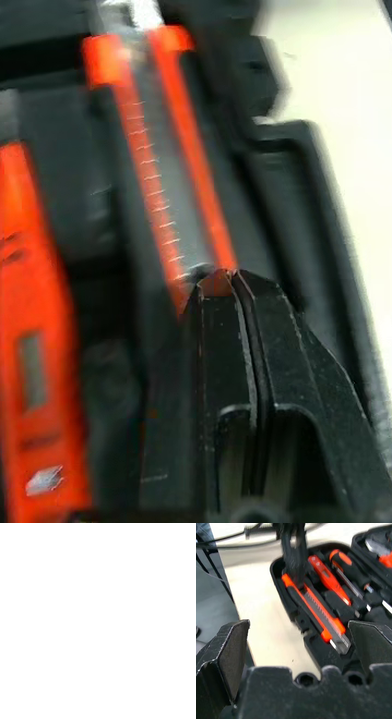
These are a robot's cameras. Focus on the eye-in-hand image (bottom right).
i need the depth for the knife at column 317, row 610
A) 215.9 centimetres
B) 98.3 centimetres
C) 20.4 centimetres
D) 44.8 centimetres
C
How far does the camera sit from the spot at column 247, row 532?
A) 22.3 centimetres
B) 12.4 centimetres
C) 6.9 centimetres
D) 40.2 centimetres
A
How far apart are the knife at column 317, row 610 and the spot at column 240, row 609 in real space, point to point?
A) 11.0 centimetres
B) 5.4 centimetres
A
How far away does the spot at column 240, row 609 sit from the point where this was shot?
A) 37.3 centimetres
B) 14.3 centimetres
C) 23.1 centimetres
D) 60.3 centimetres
C
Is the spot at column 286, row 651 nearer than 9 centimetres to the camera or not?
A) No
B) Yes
A
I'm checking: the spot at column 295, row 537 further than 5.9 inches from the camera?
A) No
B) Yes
B
